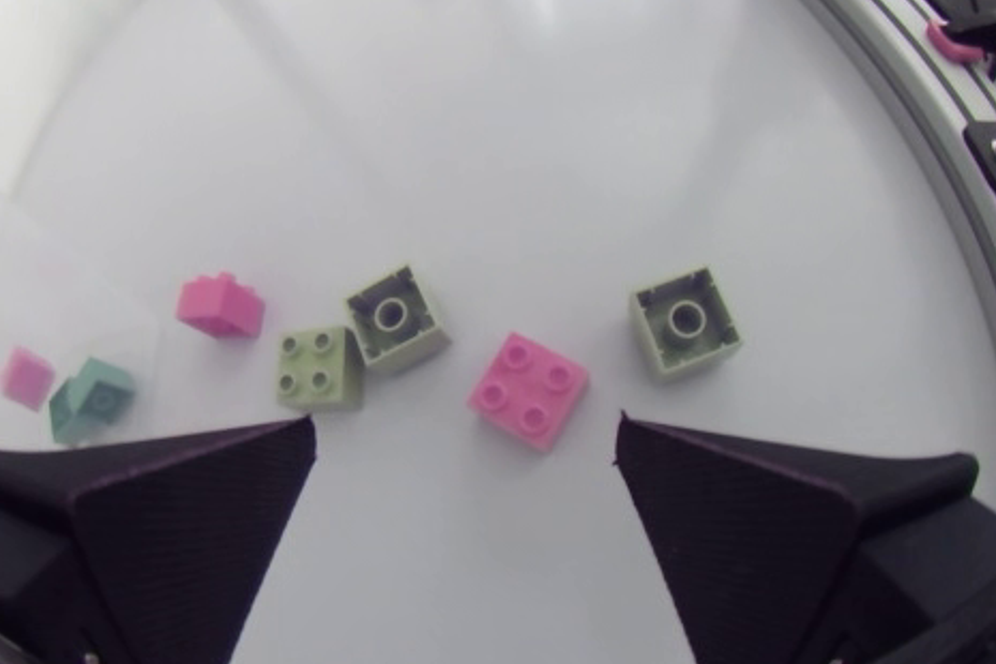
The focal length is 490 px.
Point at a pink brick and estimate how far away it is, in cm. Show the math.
Position in the image: (530, 390)
Endpoints: (489, 367), (569, 413)
Size in pixels = sqrt((569 - 489)**2 + (413 - 367)**2) = 92 px
Actual size ~ 3.2 cm
Distance from the camera = focal length * actual size / size in pixels = 490 * 3.2 / 92 = 17.0 cm
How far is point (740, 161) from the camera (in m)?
0.191
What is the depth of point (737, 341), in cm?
14.4
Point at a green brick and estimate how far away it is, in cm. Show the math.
Position in the image: (320, 354)
Endpoints: (320, 328), (320, 410)
Size in pixels = 410 - 328 = 82 px
Actual size ~ 3.3 cm
Distance from the camera = focal length * actual size / size in pixels = 490 * 3.3 / 82 = 19.7 cm
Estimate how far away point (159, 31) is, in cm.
45.8
